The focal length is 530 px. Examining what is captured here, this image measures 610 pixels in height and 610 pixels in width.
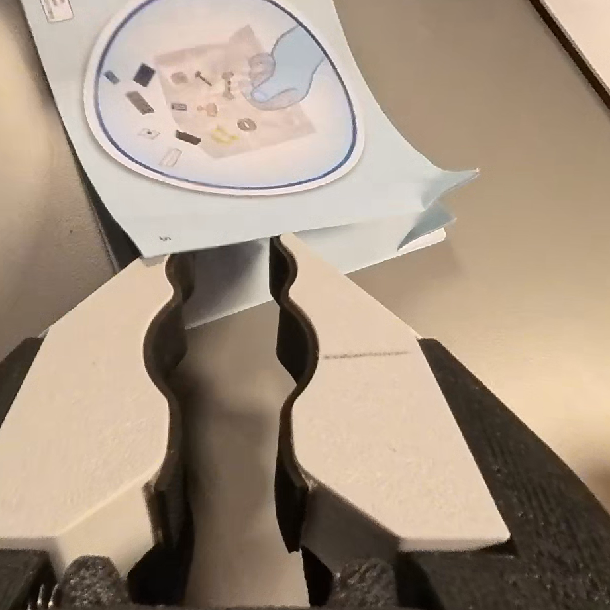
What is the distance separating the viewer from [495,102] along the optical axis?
0.206 meters

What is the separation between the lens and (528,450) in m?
0.081

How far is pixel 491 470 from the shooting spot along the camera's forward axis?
0.077 meters

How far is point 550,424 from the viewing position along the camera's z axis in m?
0.174

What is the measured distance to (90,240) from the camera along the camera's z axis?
5.69 inches

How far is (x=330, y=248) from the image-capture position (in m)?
0.159

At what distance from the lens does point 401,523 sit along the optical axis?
69 mm

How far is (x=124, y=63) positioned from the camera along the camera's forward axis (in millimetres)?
160
